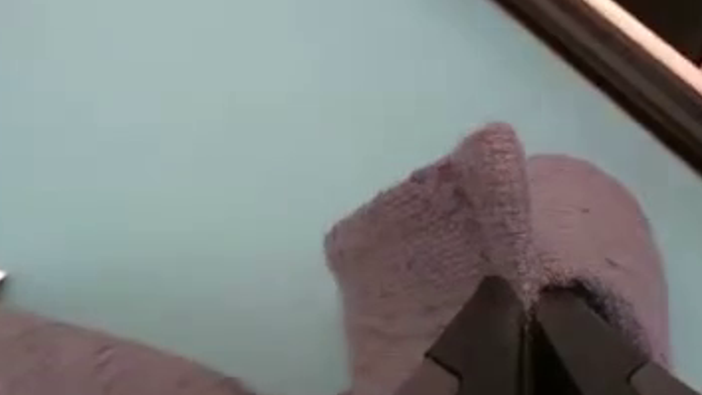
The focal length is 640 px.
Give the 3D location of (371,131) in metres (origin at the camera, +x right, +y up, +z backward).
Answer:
(0.012, 0.034, -0.333)

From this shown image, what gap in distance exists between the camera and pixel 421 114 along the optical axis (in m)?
0.337

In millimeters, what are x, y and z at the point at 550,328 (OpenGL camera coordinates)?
(26, -17, -80)

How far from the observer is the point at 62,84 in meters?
0.360

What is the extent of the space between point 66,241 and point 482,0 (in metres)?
0.253

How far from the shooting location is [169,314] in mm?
289

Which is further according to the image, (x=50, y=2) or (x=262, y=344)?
(x=50, y=2)

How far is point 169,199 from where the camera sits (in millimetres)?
322

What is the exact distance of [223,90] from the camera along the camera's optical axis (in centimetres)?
35.3

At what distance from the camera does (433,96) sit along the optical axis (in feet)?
1.119

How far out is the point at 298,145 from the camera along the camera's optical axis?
33.3 cm

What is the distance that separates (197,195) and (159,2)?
0.430 feet

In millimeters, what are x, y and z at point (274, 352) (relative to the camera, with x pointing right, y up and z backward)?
(-31, -65, -277)

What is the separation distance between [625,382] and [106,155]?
313 millimetres

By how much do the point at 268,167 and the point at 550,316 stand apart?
0.254 m

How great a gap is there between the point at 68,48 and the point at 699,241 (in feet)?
1.118

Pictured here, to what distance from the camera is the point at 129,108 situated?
1.153 ft

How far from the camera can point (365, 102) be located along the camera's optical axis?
0.343 meters

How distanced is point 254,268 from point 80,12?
19.0cm
